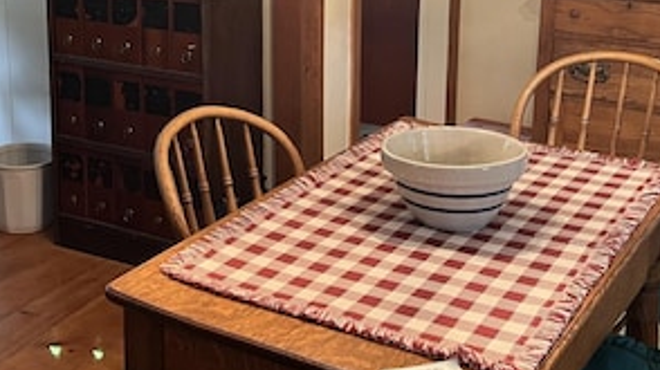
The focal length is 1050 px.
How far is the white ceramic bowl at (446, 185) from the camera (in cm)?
176.3
